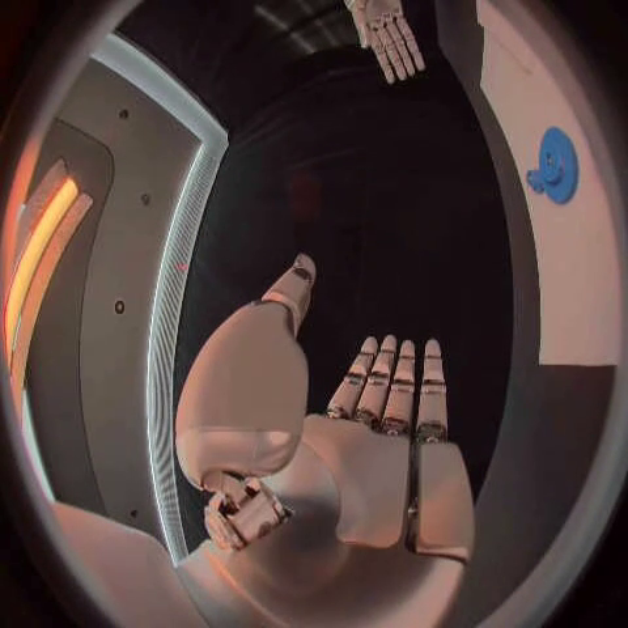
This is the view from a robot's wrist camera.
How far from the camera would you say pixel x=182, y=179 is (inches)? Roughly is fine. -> 40 inches
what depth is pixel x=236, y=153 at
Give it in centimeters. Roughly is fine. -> 104 centimeters
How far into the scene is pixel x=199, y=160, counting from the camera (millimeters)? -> 1052 millimeters
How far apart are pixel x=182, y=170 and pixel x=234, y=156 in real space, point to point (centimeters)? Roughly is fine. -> 46 centimeters
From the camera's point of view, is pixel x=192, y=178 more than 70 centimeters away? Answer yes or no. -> yes
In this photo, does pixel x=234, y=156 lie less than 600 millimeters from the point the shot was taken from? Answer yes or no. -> no
